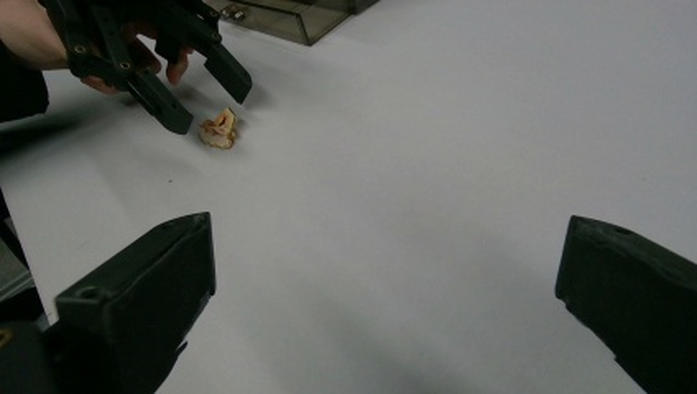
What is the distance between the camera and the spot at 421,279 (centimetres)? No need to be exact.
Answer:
17 centimetres, roughly.
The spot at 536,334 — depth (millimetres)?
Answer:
That's 141 millimetres.
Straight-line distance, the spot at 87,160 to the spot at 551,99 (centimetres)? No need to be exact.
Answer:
approx 34 centimetres
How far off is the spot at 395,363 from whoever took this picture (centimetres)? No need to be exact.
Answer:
Estimated at 14 centimetres.
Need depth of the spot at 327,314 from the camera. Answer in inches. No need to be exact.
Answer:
It's roughly 6 inches from the lens.
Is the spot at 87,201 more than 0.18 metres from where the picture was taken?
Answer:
yes
